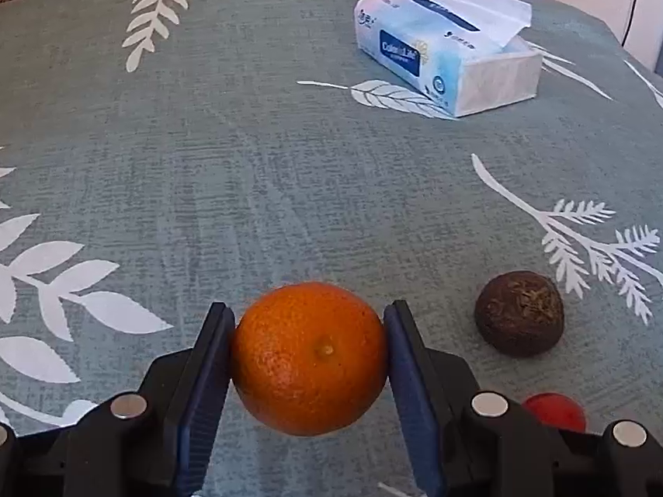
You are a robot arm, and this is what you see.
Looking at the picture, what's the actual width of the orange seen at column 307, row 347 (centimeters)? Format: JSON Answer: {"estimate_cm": 3.7}
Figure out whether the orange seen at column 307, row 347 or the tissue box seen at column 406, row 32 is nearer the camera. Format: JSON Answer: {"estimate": "orange"}
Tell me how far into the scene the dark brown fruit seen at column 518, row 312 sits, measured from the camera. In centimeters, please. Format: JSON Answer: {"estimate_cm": 17.4}
